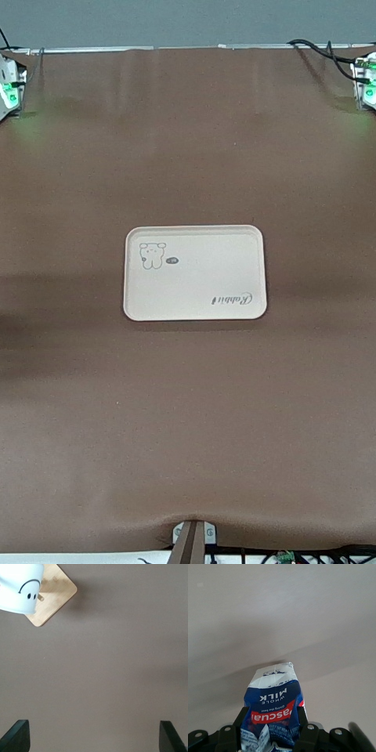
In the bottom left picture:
The camera's distance to the cup @ x=10, y=579 comes out to 32.3 cm.
The left/right displacement of the cup @ x=10, y=579 relative to the tool tip is 13.5 cm to the left.
Seen from the wrist camera, the cup @ x=10, y=579 sits off the gripper axis vertically, at 15.1 cm up.
